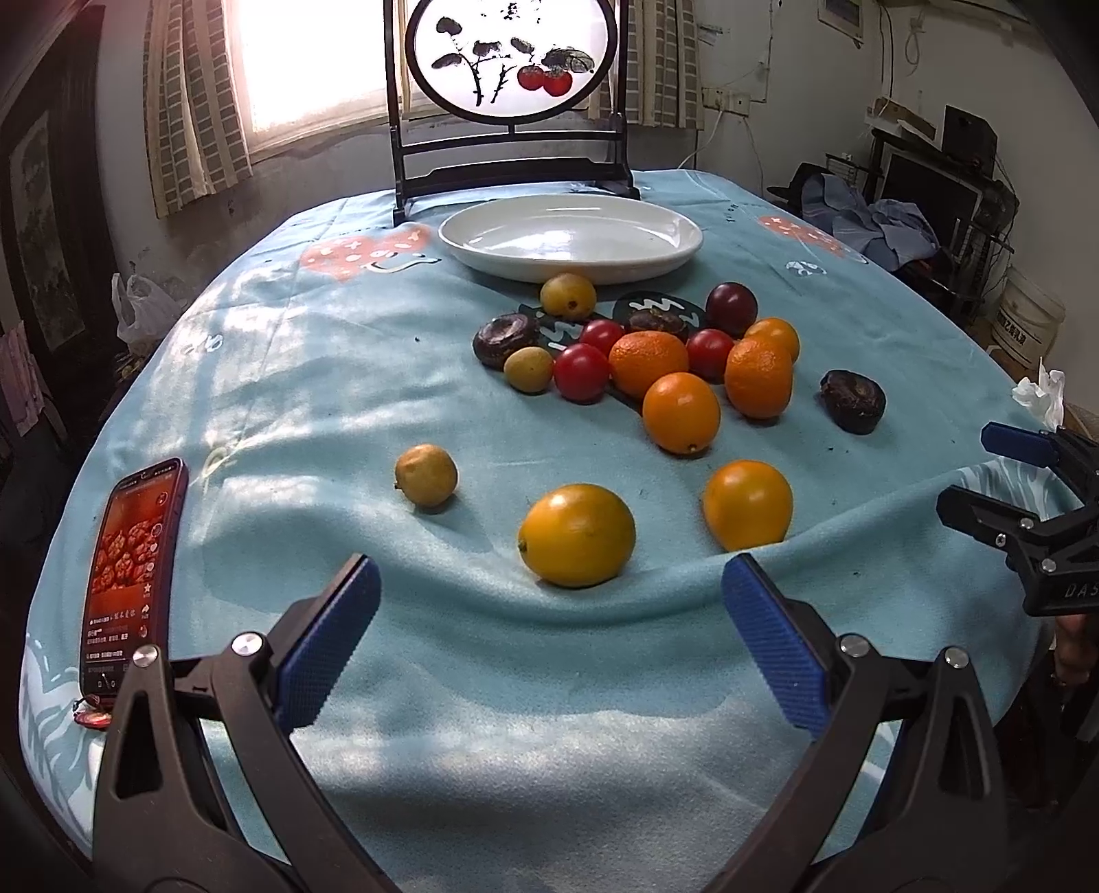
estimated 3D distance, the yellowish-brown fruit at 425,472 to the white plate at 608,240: 34.3 centimetres
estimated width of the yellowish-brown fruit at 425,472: 2.7 centimetres
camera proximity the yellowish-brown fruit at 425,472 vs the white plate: The yellowish-brown fruit
